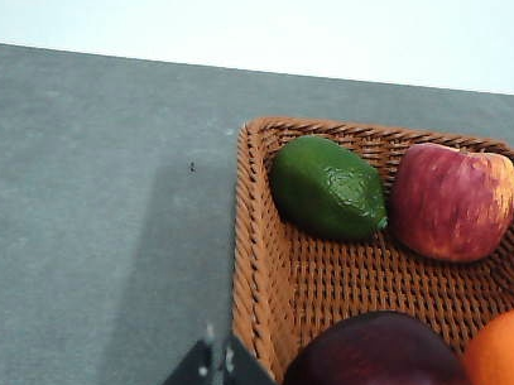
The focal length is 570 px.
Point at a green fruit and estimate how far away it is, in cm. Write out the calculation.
Position in the image: (326, 189)
Edge pixels: (274, 162), (385, 221)
Apparent span = sqrt((385 - 274)**2 + (221 - 162)**2) = 126 px
Real span ~ 8.0 cm
Depth = focal length * real span / apparent span = 570 * 8.0 / 126 = 36.2 cm
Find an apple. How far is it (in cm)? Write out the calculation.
Position in the image: (452, 198)
Edge pixels: (443, 259), (461, 150)
Apparent span = sqrt((461 - 443)**2 + (259 - 150)**2) = 110 px
Real span ~ 6.5 cm
Depth = focal length * real span / apparent span = 570 * 6.5 / 110 = 33.7 cm
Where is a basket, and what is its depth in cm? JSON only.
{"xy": [298, 282], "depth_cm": 33.3}
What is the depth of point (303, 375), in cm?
21.6
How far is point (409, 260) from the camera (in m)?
0.365
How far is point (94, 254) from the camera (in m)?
0.358
